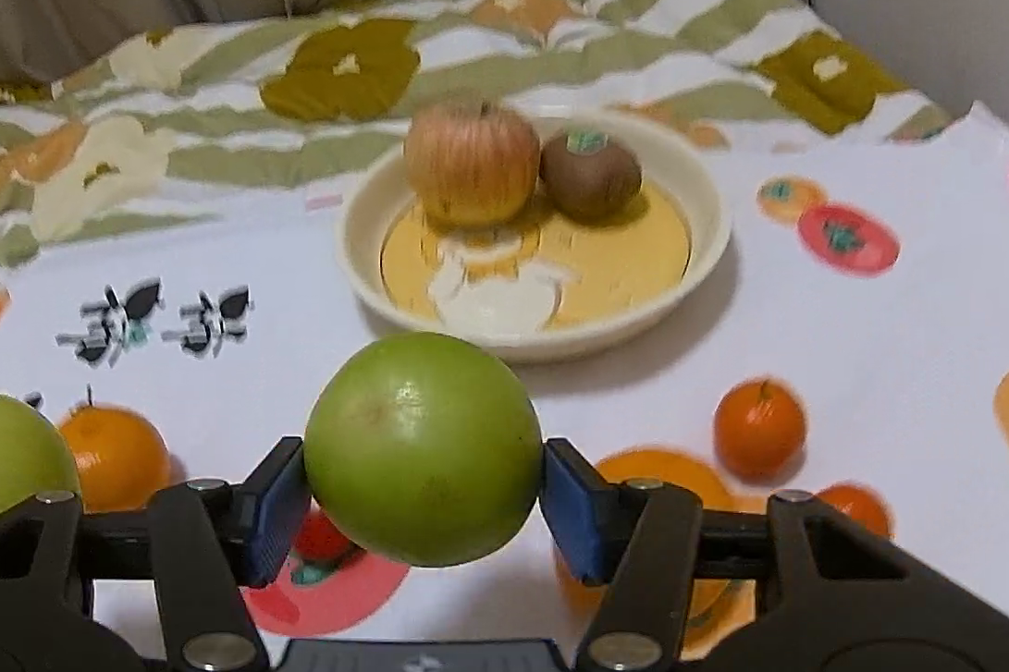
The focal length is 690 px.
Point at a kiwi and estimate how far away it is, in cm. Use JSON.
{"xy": [590, 177], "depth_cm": 34.5}
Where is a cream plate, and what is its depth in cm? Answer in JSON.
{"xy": [538, 289], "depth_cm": 33.3}
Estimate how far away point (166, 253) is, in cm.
43.3
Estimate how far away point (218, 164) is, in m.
0.888
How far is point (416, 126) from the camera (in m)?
0.358
